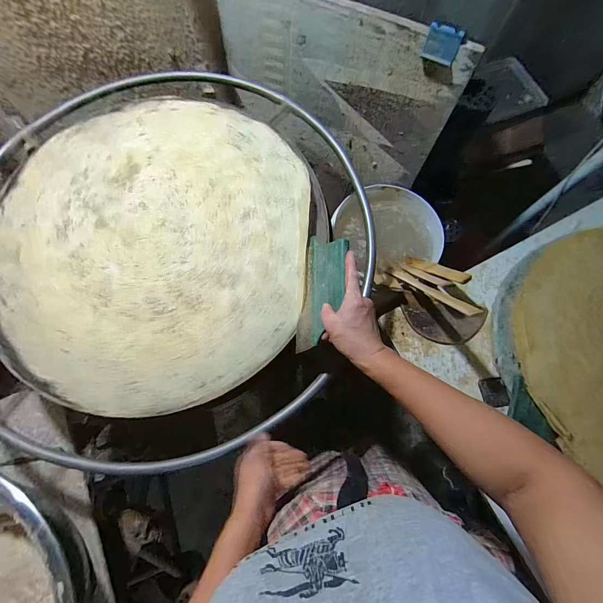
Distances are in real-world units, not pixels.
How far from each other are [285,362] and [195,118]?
91.3cm

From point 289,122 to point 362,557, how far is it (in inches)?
40.84

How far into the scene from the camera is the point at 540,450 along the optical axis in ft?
0.976

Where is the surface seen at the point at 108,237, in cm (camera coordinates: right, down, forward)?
(-35.8, -11.8, 58.1)

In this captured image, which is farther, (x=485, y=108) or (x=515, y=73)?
(x=515, y=73)

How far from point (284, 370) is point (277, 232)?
0.818 metres

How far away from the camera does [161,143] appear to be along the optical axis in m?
0.643

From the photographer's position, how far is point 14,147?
676mm

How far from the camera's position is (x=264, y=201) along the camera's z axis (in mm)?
607

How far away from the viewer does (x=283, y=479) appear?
50.0 cm

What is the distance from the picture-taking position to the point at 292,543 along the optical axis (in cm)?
25.6

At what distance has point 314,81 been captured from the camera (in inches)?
31.86

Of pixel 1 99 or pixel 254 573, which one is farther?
pixel 1 99

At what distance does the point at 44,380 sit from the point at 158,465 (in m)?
0.231

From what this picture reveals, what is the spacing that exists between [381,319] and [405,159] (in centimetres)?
47.2

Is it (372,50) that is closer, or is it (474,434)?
(474,434)

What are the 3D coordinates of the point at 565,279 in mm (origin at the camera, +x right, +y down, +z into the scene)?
(623, -52, 740)

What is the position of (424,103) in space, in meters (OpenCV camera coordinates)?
(0.289, -0.466, 0.740)

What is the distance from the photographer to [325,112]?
0.874 m

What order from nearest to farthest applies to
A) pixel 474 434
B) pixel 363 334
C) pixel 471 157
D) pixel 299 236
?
pixel 474 434 < pixel 363 334 < pixel 299 236 < pixel 471 157

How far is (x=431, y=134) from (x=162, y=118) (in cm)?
63.3

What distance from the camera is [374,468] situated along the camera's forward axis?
1.887 feet

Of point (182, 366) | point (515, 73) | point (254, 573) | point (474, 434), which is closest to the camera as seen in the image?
point (254, 573)
